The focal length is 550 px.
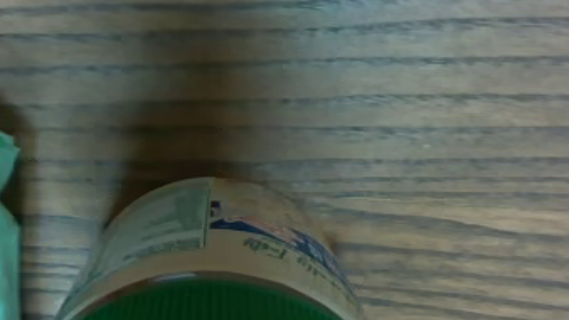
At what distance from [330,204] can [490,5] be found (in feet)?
0.20

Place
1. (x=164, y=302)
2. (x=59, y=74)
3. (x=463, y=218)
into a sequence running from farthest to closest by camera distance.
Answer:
1. (x=463, y=218)
2. (x=59, y=74)
3. (x=164, y=302)

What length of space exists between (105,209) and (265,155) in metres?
0.04

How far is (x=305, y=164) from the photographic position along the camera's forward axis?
0.14 meters

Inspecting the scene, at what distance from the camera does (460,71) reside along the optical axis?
0.14m

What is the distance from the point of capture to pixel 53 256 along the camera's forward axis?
14.2 cm

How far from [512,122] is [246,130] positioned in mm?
68

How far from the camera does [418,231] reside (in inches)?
5.98

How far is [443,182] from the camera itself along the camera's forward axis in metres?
0.15

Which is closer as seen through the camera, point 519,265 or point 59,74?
point 59,74

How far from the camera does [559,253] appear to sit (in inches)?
6.24

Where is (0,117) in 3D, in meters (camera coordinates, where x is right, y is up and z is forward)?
(-0.071, 0.011, 0.131)

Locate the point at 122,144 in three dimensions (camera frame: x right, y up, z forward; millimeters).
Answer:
(-42, 4, 136)

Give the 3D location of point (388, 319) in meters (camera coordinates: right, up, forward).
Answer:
(0.029, -0.046, 0.158)

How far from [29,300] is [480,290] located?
0.417ft

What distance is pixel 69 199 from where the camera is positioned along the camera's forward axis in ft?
0.45

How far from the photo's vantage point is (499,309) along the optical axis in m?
0.16

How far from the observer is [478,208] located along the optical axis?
0.15m

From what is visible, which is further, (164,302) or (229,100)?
(229,100)

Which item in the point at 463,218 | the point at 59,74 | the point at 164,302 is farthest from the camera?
the point at 463,218

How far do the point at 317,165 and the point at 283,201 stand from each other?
13mm

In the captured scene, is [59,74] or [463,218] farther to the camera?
[463,218]

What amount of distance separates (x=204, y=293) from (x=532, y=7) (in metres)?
0.11
